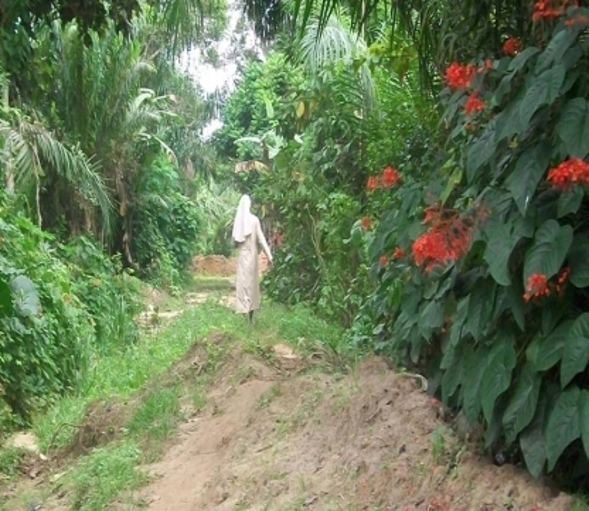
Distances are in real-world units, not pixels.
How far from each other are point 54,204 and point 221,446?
31.0 feet

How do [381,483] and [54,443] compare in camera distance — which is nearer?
[381,483]

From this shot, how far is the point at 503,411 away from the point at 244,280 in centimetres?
703

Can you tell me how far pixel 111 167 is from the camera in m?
16.8

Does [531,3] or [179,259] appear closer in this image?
[531,3]

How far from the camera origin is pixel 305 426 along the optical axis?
5297 mm

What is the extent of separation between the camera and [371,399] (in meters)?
4.80

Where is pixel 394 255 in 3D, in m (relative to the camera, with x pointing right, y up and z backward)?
(0.49, 0.00, -4.66)

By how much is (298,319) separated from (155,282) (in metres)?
8.92

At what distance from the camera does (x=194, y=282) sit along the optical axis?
23546mm

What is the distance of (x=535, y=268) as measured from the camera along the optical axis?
3185 millimetres

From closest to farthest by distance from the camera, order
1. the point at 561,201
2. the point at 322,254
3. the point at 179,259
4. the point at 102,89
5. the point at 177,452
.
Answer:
1. the point at 561,201
2. the point at 177,452
3. the point at 322,254
4. the point at 102,89
5. the point at 179,259

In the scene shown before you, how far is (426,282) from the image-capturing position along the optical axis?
14.1 feet

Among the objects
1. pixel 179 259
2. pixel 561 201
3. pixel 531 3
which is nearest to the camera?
pixel 561 201

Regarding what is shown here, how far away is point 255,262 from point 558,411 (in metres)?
7.29

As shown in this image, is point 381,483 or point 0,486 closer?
point 381,483

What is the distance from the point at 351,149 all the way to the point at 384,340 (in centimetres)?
529

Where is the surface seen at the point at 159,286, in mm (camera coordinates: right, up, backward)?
(-2769, -637, -19094)

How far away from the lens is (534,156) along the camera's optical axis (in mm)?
3292

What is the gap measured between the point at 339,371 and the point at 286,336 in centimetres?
315

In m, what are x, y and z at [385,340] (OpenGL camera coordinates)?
(0.51, -0.48, -5.29)

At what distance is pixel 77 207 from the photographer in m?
14.7

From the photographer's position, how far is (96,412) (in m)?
7.11
